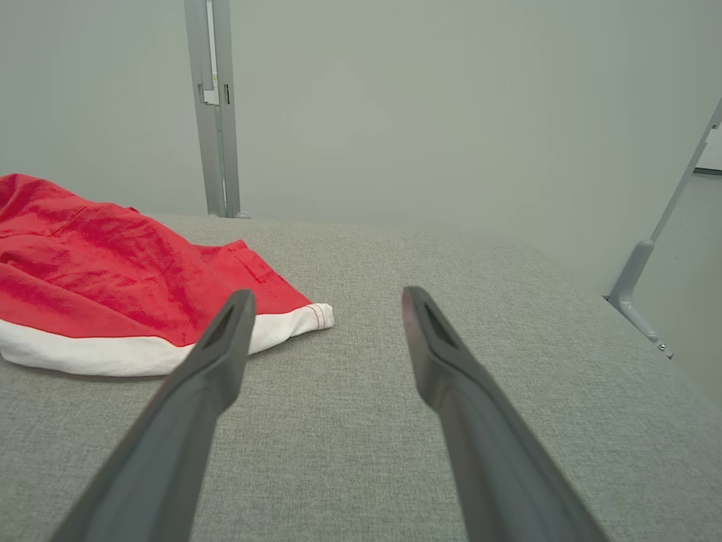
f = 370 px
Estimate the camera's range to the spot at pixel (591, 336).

It's roughly 351 mm from the lens.

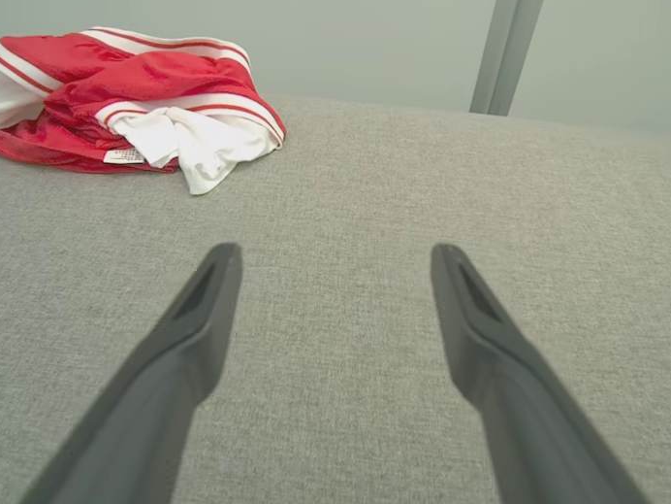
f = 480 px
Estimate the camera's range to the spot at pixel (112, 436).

It's roughly 63 mm from the lens.

